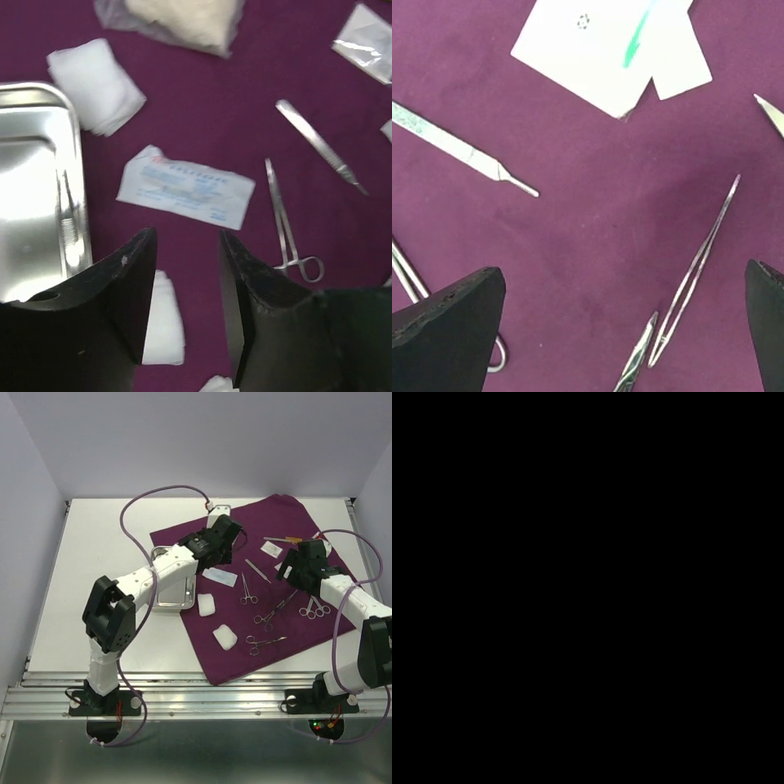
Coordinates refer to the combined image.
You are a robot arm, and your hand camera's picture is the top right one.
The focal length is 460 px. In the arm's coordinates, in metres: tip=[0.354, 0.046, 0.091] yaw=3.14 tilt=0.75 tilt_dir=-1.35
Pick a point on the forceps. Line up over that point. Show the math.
Forceps: at (692, 270)
Where the gripper would land: (656, 236)
Gap right in the picture ≈ 0.017 m
Gap up in the picture ≈ -0.015 m
Picture right, in the arm's axes = (cos(yaw), sin(yaw)) = (cos(3.14), sin(3.14)) = (-1.000, 0.002)
Picture up, in the arm's axes = (-sin(yaw), cos(yaw)) = (-0.002, -1.000)
Move = gap right * picture right + gap up * picture up = 0.017 * (-1.000, 0.002) + (-0.015) * (-0.002, -1.000) = (-0.017, 0.015) m
New position = tip + move = (0.354, 0.046) + (-0.017, 0.015) = (0.337, 0.061) m
Length of the move = sqrt((-0.017)^2 + 0.015^2) = 0.023 m
Lined up before the move (within 0.02 m)? 0.023 >= 0.02, so no
